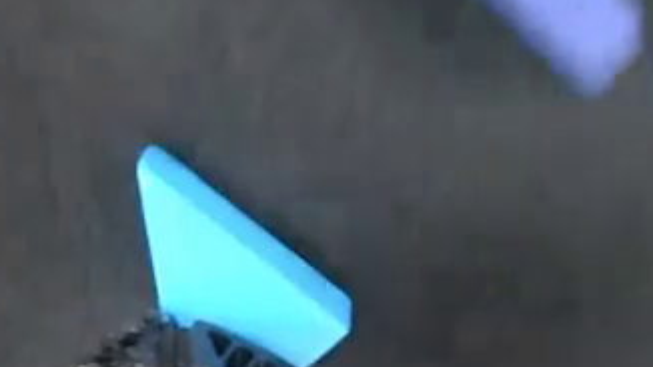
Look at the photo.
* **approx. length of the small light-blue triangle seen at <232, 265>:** 3.2 centimetres
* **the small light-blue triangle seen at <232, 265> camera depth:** 11.9 centimetres
